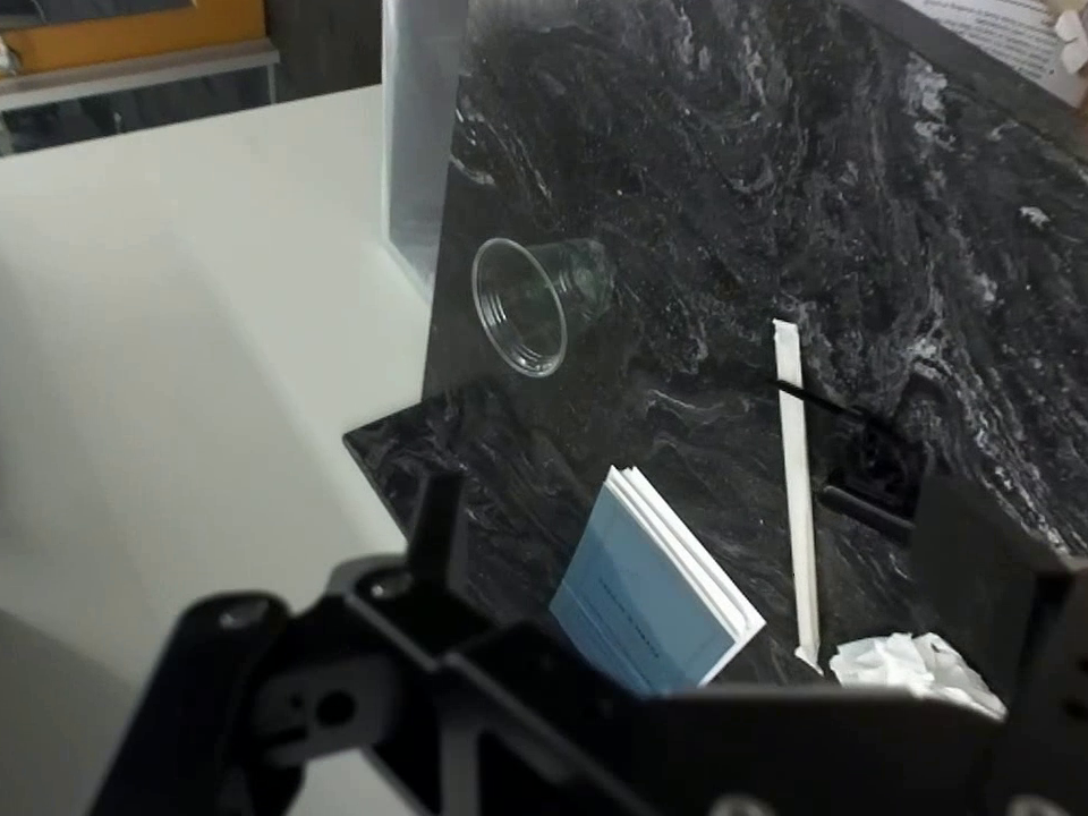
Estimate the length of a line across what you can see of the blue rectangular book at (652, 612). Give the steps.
Physical size ≈ 16.1 cm
Edges: (585, 532), (708, 679)
Apparent size = √((708 − 585)² + (679 − 532)²) = 192 px
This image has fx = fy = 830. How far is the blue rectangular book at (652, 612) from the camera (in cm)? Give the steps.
Depth = focal length × physical size ÷ apparent size = 830 × 16.1 ÷ 192 = 69.6 cm
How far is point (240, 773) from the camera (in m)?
0.08
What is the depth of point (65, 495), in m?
0.86
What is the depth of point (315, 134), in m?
1.32
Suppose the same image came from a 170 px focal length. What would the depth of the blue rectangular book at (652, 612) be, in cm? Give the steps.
Depth = focal length × physical size ÷ apparent size = 170 × 16.1 ÷ 192 = 14.3 cm
